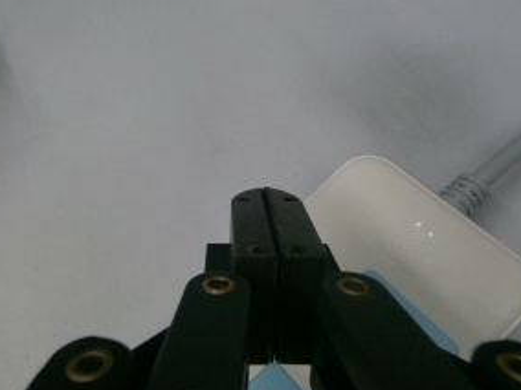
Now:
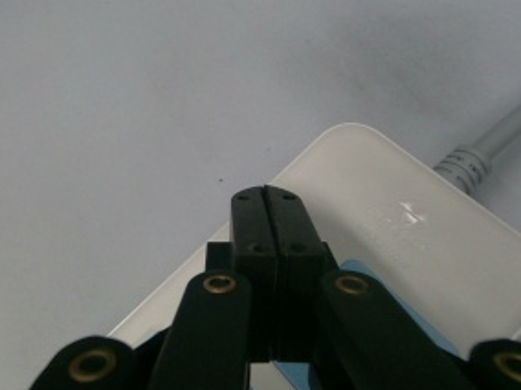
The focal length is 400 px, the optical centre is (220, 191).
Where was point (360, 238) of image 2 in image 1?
[375, 253]
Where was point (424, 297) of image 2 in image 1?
[428, 302]
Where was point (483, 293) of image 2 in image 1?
[477, 300]
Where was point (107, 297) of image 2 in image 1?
[158, 300]
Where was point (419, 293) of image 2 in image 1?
[424, 299]
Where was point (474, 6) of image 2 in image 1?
[479, 47]
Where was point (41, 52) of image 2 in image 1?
[95, 85]
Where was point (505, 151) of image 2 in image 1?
[505, 177]
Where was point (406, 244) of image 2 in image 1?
[413, 258]
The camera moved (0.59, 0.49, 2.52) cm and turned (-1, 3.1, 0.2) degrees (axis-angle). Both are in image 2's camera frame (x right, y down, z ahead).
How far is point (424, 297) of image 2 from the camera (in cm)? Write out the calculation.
Match in image 1: (428, 302)
Lens distortion: small
Corrected for the turn = (428, 302) rotated by (1, -3.1, -0.2) degrees = (401, 291)
Parallax in x = 401 − 424 = -23 px
Pixels from centre = 401 − 220 = 181 px
Depth = (focal length × move right − pixels from centre × move ahead) / parallax = (400 × 0.59 − 181 × 2.52) / (-23) = (236 − 456.12) / (-23) = -220.12 / (-23) = 9.6 cm
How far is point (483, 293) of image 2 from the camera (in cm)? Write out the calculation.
Match in image 1: (477, 300)
Lens distortion: small
Corrected for the turn = (477, 300) rotated by (1, -3.1, -0.2) degrees = (447, 288)
Parallax in x = 447 − 483 = -36 px
Pixels from centre = 447 − 220 = 227 px
Depth = (focal length × move right − pixels from centre × move ahead) / parallax = (400 × 0.59 − 227 × 2.52) / (-36) = (236 − 572.04) / (-36) = -336.04 / (-36) = 9.3 cm
